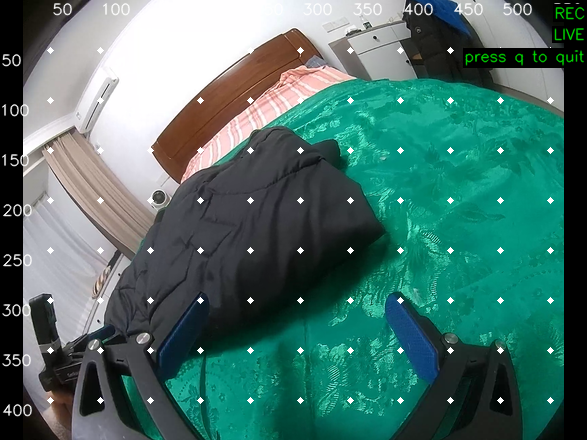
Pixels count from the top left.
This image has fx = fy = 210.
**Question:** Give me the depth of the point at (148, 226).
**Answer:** About 220.5 centimetres.

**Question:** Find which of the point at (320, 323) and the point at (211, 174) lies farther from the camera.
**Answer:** The point at (211, 174).

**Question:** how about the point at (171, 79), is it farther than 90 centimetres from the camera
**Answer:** Yep.

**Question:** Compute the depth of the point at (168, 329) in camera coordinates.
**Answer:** About 7.1 centimetres.

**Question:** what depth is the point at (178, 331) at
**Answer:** About 7.4 centimetres.

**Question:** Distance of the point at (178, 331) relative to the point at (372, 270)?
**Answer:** About 12.6 centimetres.

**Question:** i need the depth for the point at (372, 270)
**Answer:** About 13.9 centimetres.

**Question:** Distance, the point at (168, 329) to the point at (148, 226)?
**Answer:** About 283.3 centimetres.

